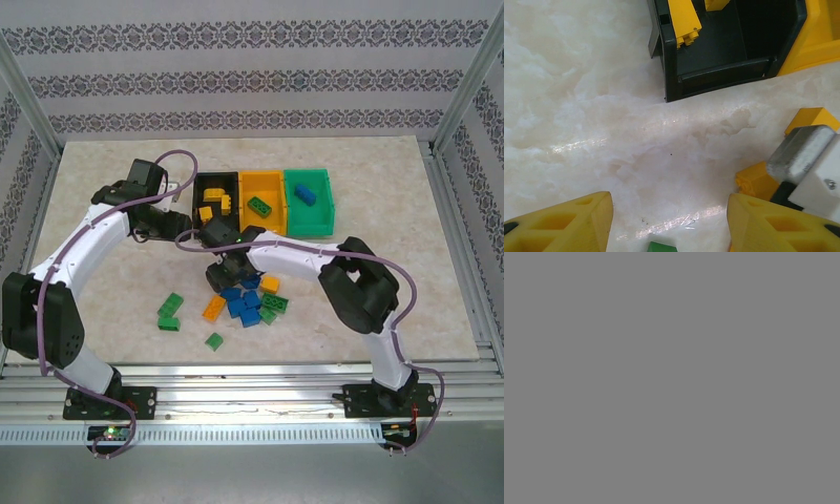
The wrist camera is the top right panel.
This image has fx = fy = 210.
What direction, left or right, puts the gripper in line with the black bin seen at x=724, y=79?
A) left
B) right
B
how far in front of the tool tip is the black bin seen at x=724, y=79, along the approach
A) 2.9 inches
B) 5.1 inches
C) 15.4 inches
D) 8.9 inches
B
